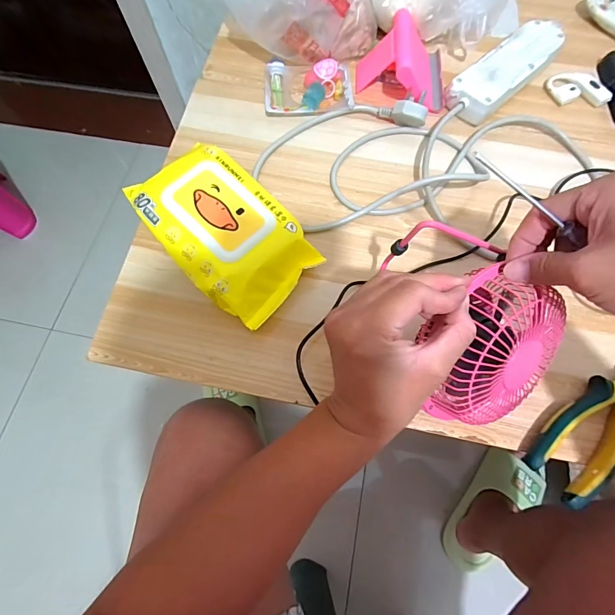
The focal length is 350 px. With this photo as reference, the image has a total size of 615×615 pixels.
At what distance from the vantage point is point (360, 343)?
0.19m

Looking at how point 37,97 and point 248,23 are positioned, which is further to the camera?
point 37,97

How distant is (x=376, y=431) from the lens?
0.21 metres

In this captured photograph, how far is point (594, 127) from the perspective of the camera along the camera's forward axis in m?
0.42

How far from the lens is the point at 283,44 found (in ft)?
1.33

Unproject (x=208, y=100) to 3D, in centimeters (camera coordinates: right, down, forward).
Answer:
(-11.9, -24.9, 42.4)

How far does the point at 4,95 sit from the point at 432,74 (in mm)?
1558

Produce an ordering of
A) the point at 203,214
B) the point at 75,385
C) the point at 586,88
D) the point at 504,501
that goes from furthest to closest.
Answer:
1. the point at 75,385
2. the point at 504,501
3. the point at 586,88
4. the point at 203,214

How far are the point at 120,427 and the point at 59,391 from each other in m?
0.21

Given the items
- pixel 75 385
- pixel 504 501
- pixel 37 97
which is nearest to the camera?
pixel 504 501

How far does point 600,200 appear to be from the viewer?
185 millimetres

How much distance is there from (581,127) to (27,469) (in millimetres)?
1260

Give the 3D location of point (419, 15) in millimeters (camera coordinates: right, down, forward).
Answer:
(129, -336, 404)

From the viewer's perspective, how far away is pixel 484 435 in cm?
30.5

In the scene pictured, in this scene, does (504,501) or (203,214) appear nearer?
(203,214)

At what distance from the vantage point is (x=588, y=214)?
19.2 centimetres

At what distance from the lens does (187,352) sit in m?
0.33

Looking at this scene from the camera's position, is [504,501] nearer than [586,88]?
No

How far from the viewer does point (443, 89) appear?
414mm

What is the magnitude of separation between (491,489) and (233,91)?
791 millimetres

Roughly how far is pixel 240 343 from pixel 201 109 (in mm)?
288

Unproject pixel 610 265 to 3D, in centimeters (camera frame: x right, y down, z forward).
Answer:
(15.0, -2.1, 17.4)

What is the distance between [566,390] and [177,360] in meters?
0.36
